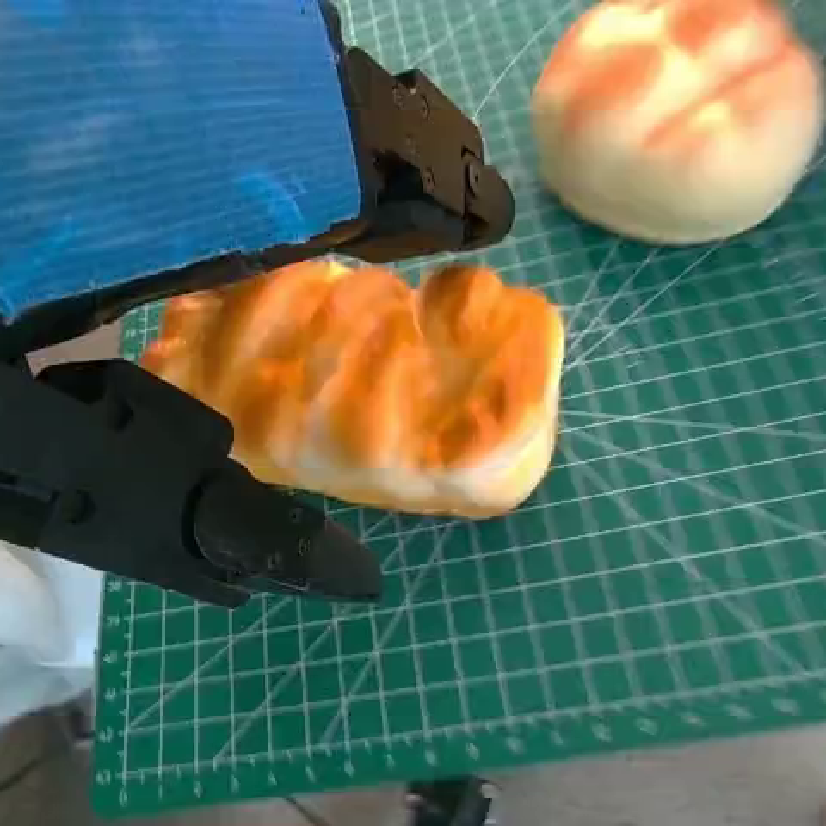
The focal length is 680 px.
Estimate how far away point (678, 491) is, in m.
0.166
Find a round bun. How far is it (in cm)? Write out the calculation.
Location: (680, 112)
Edge pixels: (532, 123), (823, 123)
Apparent span = 823 - 532 = 291 px
Physical span ≈ 7.4 cm
Depth = focal length * physical span / apparent span = 680 * 7.4 / 291 = 17.3 cm
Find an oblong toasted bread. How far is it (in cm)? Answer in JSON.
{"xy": [379, 388], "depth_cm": 13.7}
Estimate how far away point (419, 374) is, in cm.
13.8
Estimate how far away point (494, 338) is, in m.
0.134
